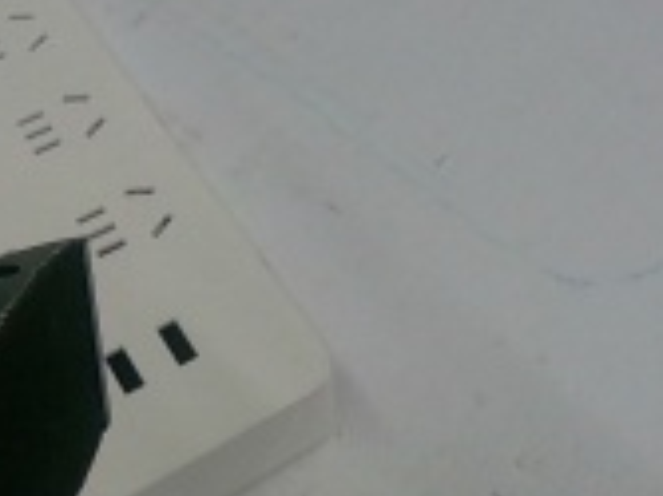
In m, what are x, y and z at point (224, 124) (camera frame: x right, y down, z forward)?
(-0.035, -0.039, 0.287)

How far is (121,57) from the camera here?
0.307 m

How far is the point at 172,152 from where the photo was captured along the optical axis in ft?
0.781

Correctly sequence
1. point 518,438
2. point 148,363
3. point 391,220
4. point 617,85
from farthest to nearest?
point 617,85 > point 391,220 > point 518,438 > point 148,363

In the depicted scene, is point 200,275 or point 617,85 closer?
point 200,275

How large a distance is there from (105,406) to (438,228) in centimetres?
15.8

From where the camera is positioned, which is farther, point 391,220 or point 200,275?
point 391,220

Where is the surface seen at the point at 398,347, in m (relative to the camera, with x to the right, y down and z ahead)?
(0.019, 0.028, 0.236)

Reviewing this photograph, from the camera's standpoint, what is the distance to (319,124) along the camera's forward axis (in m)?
0.287

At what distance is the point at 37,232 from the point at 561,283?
0.145 m

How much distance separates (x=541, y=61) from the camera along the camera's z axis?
0.304 meters

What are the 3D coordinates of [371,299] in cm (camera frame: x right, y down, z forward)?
(1.1, 1.5, 24.6)

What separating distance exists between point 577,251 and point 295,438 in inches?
4.15

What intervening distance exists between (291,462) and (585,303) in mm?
96

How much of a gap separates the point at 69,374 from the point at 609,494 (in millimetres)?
154

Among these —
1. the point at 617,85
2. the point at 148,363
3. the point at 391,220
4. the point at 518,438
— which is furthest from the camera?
the point at 617,85

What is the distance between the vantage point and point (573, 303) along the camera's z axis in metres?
0.244

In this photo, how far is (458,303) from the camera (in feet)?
0.803

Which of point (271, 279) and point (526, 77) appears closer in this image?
point (271, 279)

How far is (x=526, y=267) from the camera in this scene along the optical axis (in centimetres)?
25.2

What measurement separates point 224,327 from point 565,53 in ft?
0.564

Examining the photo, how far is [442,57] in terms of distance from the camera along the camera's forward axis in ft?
1.006

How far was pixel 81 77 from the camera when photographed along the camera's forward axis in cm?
25.6
